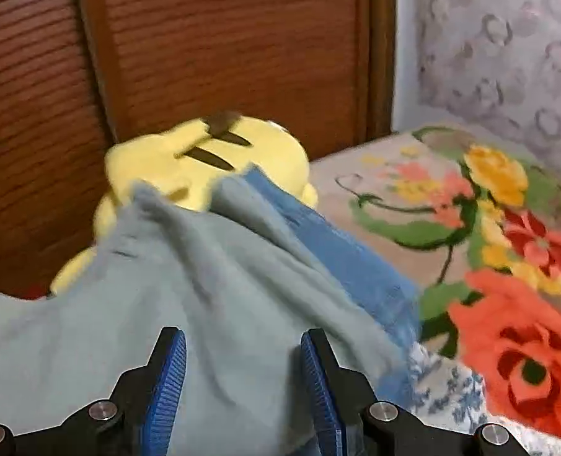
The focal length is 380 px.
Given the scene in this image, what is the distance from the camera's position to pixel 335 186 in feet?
2.620

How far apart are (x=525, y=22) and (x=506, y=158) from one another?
2.645 ft

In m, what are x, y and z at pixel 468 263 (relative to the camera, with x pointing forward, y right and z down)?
(0.627, 0.333, 0.058)

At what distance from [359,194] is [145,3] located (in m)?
0.558

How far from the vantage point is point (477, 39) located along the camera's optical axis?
1406 millimetres

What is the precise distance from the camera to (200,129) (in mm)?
658

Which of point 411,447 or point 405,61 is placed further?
point 405,61

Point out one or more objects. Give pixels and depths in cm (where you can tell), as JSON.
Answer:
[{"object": "bright flowered blanket", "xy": [550, 316], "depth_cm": 52.6}, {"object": "blue garment", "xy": [345, 254]}]

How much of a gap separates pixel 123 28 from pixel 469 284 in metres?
0.741

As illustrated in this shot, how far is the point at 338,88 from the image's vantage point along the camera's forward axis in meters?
1.070

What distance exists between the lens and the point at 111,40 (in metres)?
0.591

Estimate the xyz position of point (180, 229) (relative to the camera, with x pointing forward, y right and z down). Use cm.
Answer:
(17.5, -4.6, 0.1)

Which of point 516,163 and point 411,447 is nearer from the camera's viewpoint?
point 411,447

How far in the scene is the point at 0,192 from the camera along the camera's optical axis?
0.586 metres

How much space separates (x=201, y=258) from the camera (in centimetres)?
16.4

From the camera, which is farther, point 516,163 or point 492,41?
point 492,41

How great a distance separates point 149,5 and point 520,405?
0.876 metres

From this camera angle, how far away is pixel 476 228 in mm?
702
